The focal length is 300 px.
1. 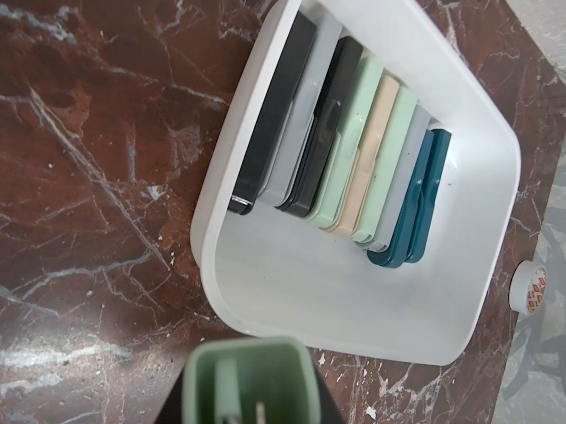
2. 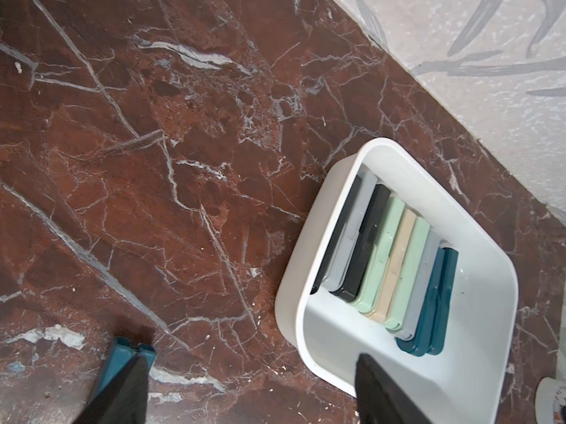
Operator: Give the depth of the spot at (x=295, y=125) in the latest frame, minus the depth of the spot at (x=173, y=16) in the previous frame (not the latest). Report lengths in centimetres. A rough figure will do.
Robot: 17 cm
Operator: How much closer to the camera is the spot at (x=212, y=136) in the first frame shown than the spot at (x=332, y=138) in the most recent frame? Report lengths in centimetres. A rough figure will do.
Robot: 18 cm
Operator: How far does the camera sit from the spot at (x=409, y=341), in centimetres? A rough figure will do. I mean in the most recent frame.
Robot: approx. 43 cm
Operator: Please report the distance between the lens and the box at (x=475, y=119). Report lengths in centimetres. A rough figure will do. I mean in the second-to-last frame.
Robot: approx. 34 cm
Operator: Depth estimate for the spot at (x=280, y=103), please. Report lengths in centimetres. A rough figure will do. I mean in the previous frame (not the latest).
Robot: approx. 22 cm
